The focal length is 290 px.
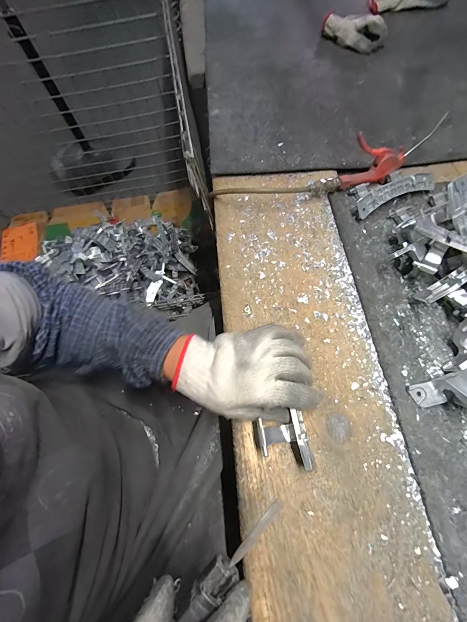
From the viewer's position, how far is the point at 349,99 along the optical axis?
613 millimetres

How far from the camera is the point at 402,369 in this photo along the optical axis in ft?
1.20

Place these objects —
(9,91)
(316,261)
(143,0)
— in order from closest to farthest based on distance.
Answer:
(316,261) → (143,0) → (9,91)

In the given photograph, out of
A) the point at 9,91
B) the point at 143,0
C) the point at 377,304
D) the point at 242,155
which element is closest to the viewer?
the point at 377,304

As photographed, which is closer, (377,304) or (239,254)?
(377,304)

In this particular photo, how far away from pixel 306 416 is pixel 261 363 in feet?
0.33

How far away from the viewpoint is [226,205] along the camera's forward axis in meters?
0.51

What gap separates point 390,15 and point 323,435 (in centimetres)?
106.6

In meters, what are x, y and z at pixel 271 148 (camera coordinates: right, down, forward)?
(0.074, -0.313, 0.556)

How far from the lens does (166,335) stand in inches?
14.23

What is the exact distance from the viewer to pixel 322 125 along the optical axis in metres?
0.58

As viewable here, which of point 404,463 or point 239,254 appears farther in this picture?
point 239,254

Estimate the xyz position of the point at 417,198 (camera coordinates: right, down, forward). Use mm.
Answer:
(322, -196, 496)

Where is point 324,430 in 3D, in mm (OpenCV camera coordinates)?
(110, 143, 346)

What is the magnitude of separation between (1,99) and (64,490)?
1.32 meters

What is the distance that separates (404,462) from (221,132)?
2.055 feet

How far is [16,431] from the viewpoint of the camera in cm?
23.8

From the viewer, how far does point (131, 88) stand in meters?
1.01

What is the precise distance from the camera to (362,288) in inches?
16.59

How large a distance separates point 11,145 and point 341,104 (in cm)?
126.0

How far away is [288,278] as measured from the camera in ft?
1.45

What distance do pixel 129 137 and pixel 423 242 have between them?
3.829 feet

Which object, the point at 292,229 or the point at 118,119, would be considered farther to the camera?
the point at 118,119
